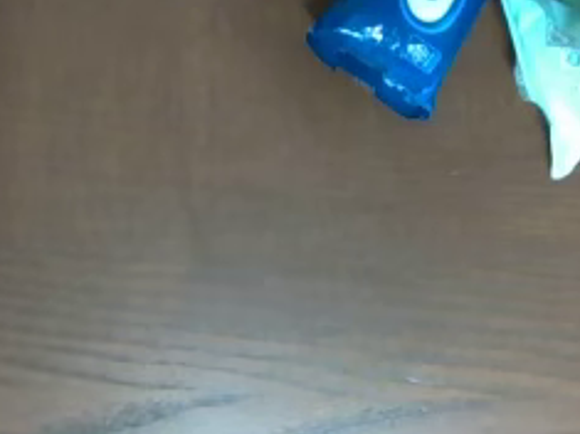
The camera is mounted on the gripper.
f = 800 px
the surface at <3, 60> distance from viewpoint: 35 cm.
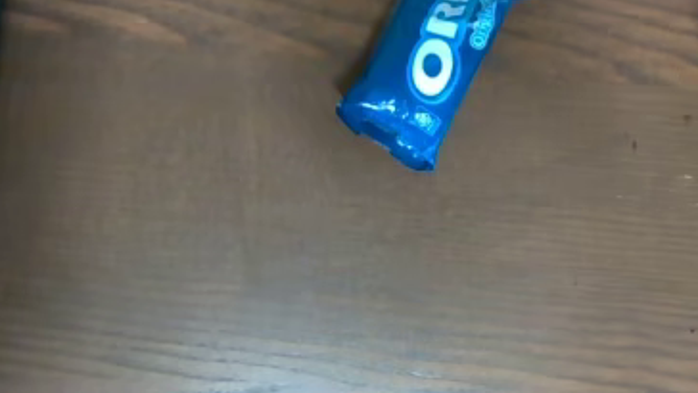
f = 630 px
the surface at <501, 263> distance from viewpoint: 35 cm.
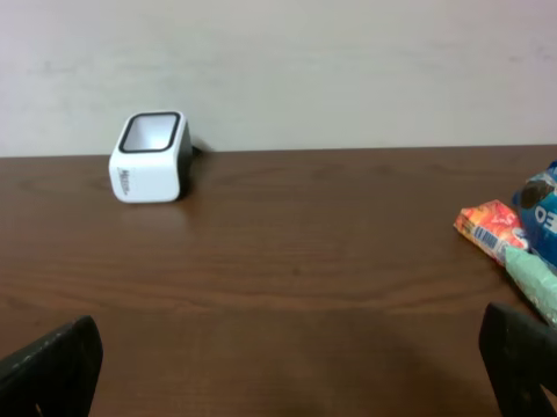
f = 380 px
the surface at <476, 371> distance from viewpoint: 26 cm.
